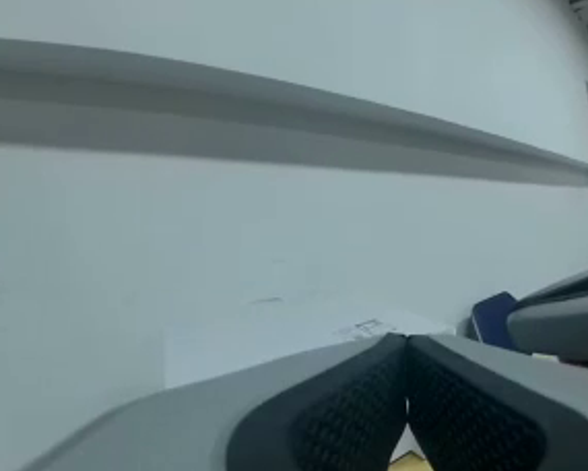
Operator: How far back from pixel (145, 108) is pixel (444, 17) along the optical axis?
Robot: 156 mm
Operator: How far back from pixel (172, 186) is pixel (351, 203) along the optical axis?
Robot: 166 mm
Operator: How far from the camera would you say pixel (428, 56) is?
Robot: 787 mm
